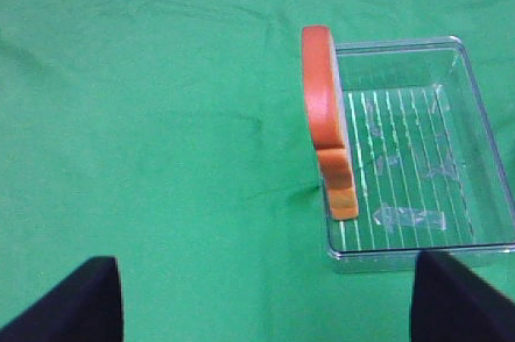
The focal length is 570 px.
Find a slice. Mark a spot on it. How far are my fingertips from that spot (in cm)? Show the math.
Where the fingertips would meet: at (264, 294), depth ~ 12.1 cm
Slice: at (322, 90), depth ~ 36.4 cm
Forward = object depth - fingertip depth = 36.4 - 12.1 = 24.3 cm
Right of the fingertips ~ 3.7 cm
Down from the fingertips ~ -6.5 cm
Straight-line distance = sqrt(forward**2 + right**2 + down**2) = sqrt(24.3**2 + 3.7**2 + (-6.5)**2) = 25.4 cm
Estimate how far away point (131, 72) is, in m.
0.55
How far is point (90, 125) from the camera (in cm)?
52.2
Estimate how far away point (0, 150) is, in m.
0.51
